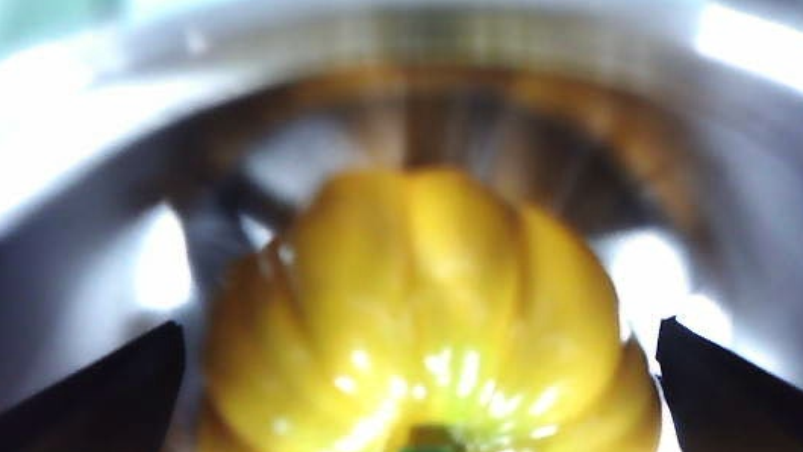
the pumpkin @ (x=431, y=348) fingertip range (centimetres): 2.9
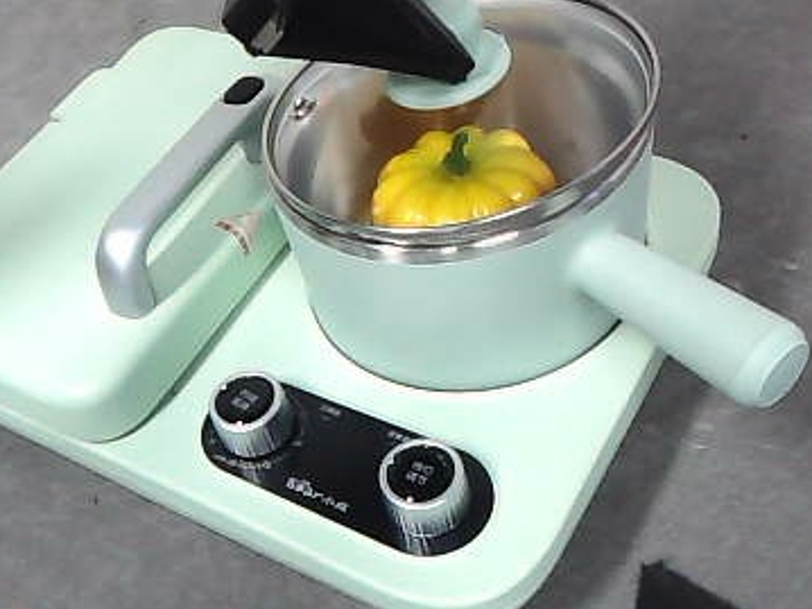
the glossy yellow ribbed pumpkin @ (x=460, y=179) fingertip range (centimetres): 33.9
